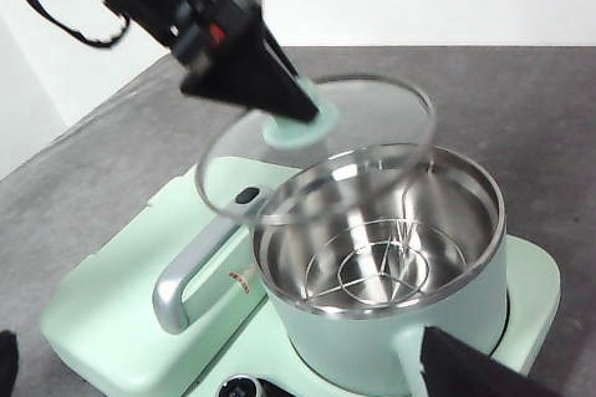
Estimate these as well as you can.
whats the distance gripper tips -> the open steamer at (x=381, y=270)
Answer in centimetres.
Around 26.7 centimeters
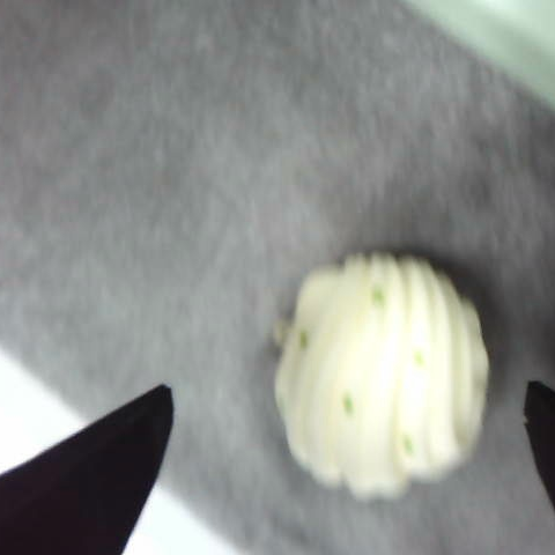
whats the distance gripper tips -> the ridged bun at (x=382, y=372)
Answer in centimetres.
Around 1.6 centimeters
